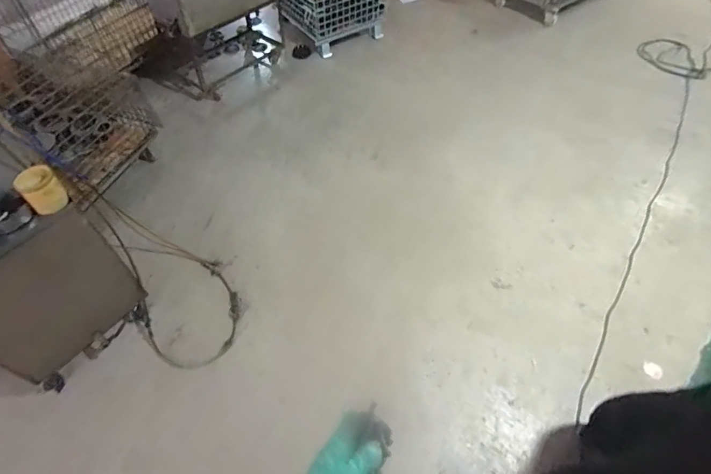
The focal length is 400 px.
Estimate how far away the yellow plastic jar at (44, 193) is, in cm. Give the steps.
Edge pixels: (23, 169), (61, 210)
Actual size ~ 16.4 cm
Apparent size = sqrt((61 - 23)**2 + (210 - 169)**2) = 56 px
Depth = focal length * actual size / apparent size = 400 * 16.4 / 56 = 117.1 cm
